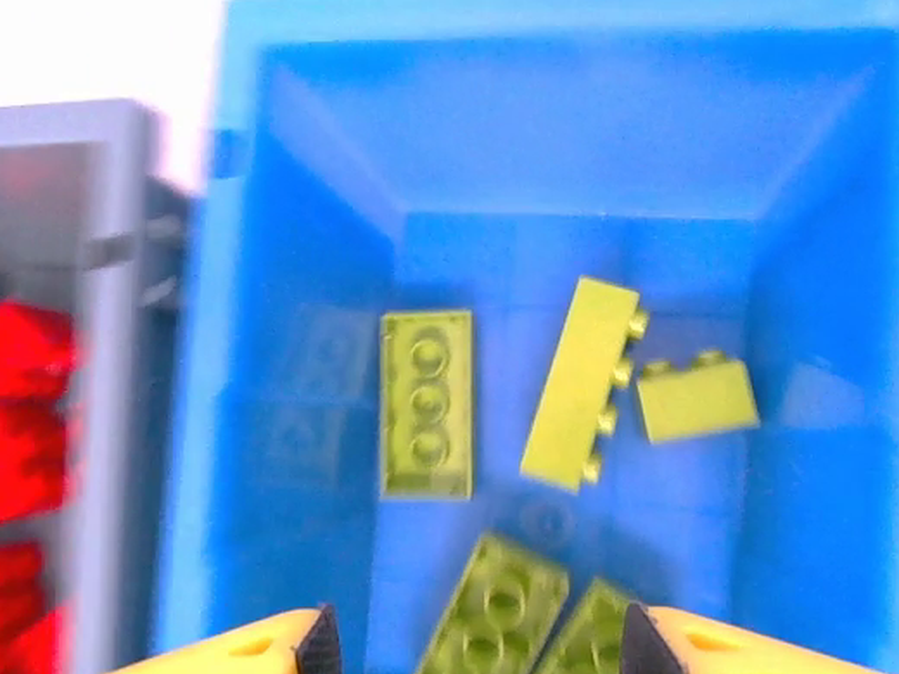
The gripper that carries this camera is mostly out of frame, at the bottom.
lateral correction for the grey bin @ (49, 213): 0.123 m to the left.
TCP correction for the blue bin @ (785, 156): 0.080 m to the right and 0.049 m up.
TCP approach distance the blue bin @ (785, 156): 0.115 m.
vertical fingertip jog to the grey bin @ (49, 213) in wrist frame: 0.032 m up.
